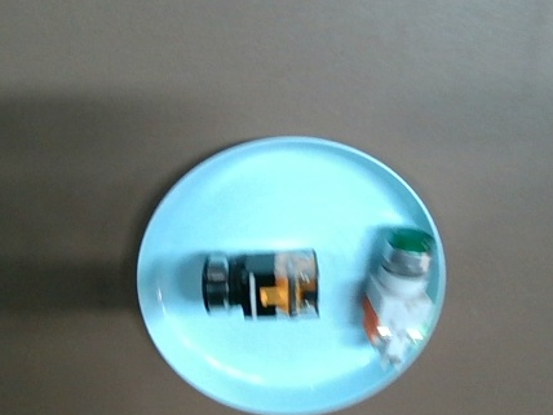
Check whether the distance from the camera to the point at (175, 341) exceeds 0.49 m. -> no
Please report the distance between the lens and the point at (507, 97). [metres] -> approximately 0.287 m
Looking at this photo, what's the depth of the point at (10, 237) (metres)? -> approximately 0.304 m
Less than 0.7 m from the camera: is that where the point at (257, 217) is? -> yes
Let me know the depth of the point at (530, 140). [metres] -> approximately 0.295 m
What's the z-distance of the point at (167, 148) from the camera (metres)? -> approximately 0.291 m
